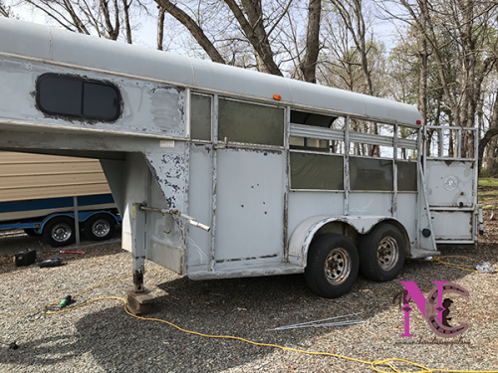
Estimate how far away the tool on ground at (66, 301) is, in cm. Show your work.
Edges: (59, 307), (73, 299)
True span ~ 21.3 cm
Apparent span = sqrt((73 - 59)**2 + (307 - 299)**2) = 16 px
Focal length ~ 370 px
Distance from the camera = focal length * true span / apparent span = 370 * 21.3 / 16 = 492.6 cm
